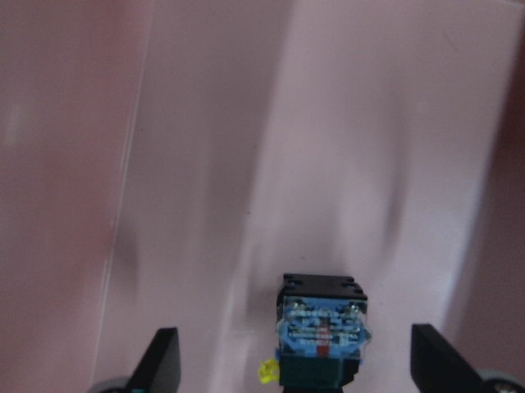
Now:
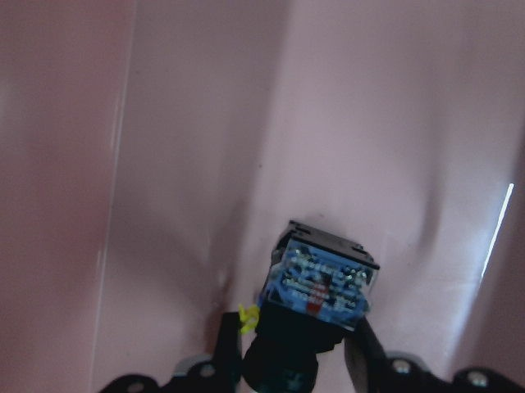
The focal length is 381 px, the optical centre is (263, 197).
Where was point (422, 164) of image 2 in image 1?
[392, 214]
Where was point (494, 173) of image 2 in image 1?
[456, 223]
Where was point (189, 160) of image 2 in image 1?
[185, 206]
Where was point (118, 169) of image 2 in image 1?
[121, 213]
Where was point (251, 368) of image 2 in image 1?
moved
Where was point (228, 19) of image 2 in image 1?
[223, 86]
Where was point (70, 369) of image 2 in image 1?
out of view
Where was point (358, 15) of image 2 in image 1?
[335, 84]
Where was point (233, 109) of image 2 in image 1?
[225, 162]
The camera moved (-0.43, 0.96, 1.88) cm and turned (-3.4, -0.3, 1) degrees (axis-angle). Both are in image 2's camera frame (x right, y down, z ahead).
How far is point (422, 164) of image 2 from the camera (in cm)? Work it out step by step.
Match in image 1: (392, 214)
Lens distortion: small
With the camera's turn undone = (392, 214) rotated by (3.4, 0.3, -1) degrees = (394, 189)
Parallax in x = 394 - 422 = -28 px
Pixels from centre = 394 - 263 = 131 px
Depth = (focal length * move right - pixels from centre * move ahead) / parallax = (381 * (-0.43) - 131 * 1.88) / (-28) = (-163.83 - 246.28) / (-28) = -410.11 / (-28) = 14.6 cm
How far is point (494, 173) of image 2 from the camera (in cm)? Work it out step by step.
Match in image 1: (456, 223)
Lens distortion: small
With the camera's turn undone = (456, 223) rotated by (3.4, 0.3, -1) degrees = (458, 197)
Parallax in x = 458 - 494 = -36 px
Pixels from centre = 458 - 263 = 195 px
Depth = (focal length * move right - pixels from centre * move ahead) / parallax = (381 * (-0.43) - 195 * 1.88) / (-36) = (-163.83 - 366.6) / (-36) = -530.43 / (-36) = 14.7 cm
